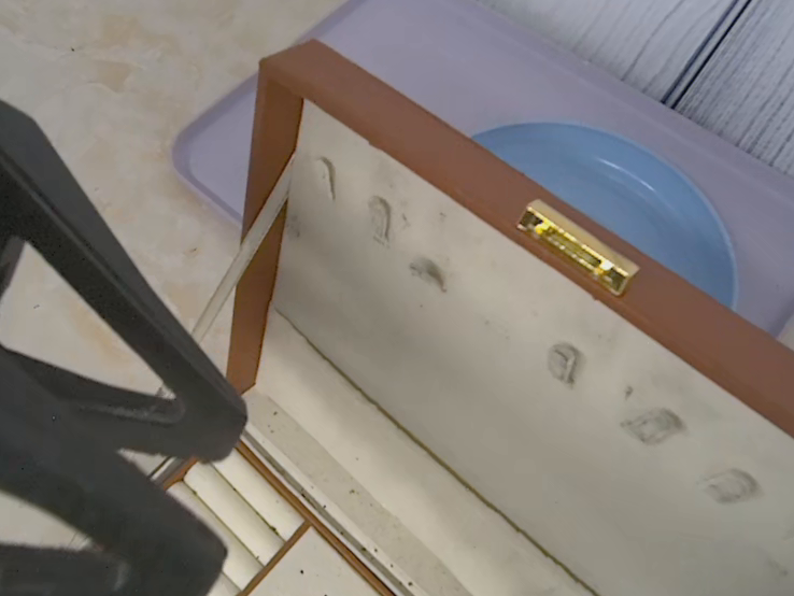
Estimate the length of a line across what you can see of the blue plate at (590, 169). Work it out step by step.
Real size ≈ 15.3 cm
Edges: (518, 123), (734, 257)
Size in the image = √((734 - 518)² + (257 - 123)²) = 254 px
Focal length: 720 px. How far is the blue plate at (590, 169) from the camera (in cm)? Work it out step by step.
Depth = focal length × real size / size in the image = 720 × 15.3 / 254 = 43.4 cm
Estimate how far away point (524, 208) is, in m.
0.204
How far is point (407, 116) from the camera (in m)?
0.224
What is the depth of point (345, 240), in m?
0.267
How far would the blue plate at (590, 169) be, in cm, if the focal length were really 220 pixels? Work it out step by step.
Depth = focal length × real size / size in the image = 220 × 15.3 / 254 = 13.3 cm
